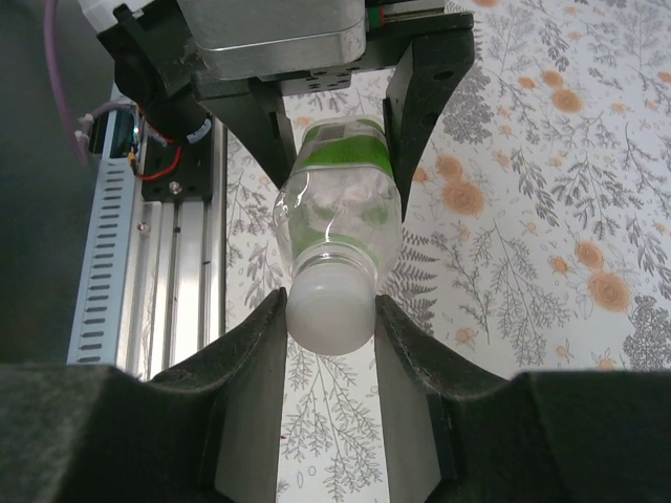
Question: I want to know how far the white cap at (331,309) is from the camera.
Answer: That's 13.9 centimeters.

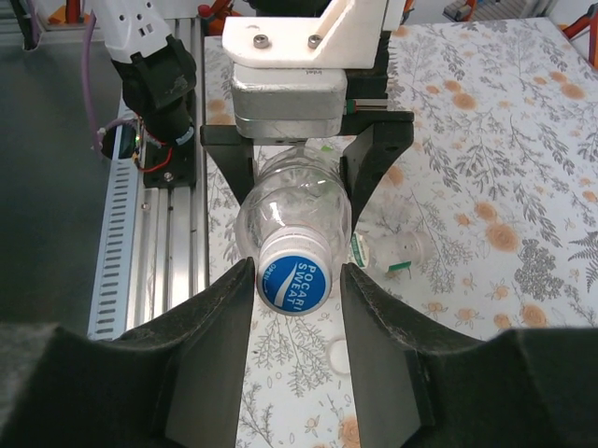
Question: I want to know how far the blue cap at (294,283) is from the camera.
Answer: That's 13.9 centimeters.

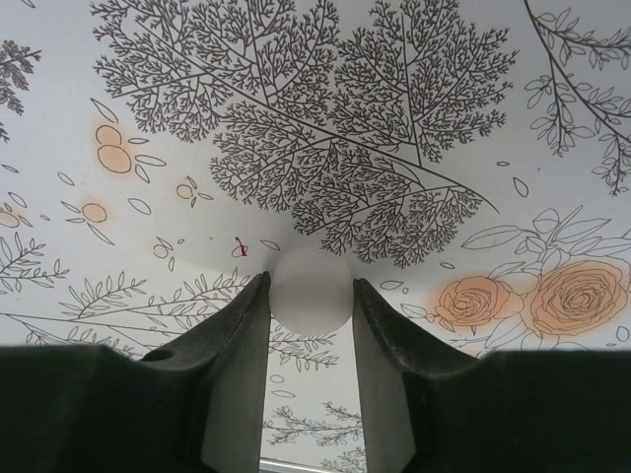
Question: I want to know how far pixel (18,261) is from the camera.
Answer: That's 15.1 centimeters.

